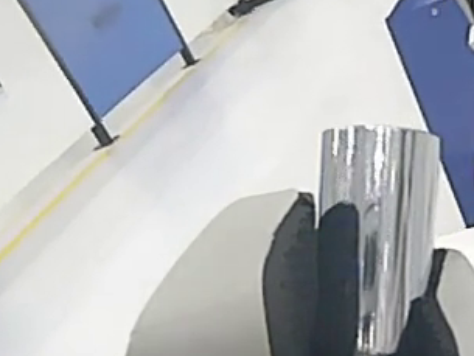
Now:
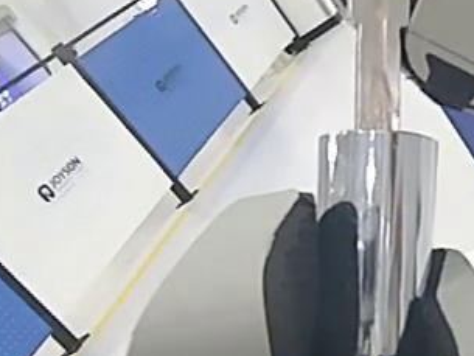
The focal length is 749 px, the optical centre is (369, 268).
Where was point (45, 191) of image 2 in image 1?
out of view
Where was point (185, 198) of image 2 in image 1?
[105, 141]
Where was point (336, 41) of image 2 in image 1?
[282, 11]
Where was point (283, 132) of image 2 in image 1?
[215, 95]
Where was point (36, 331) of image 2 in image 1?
out of view
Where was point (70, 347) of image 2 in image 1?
out of view
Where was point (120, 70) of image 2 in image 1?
out of view
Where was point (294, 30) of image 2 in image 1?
out of view
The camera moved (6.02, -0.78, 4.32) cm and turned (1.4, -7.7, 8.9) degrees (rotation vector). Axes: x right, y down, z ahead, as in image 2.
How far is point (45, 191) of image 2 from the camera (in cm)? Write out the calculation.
In image 1: out of view, so can't triangulate
Depth: about 391.8 cm
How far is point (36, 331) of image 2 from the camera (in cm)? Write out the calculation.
In image 1: out of view, so can't triangulate
Depth: about 355.6 cm
